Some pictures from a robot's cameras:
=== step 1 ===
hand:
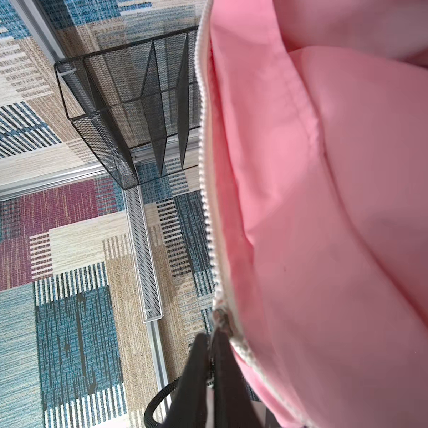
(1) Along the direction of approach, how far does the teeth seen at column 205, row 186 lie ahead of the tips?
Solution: 0.044 m.
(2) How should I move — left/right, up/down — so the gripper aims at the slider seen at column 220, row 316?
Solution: 0.005 m right, 0.008 m up.
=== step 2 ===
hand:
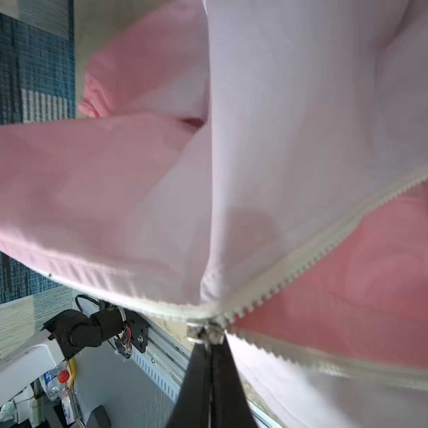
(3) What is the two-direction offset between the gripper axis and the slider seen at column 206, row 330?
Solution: 0.001 m left, 0.012 m up.
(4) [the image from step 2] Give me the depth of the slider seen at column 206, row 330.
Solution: 0.087 m.
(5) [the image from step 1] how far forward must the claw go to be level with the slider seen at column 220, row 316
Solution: 0.007 m.
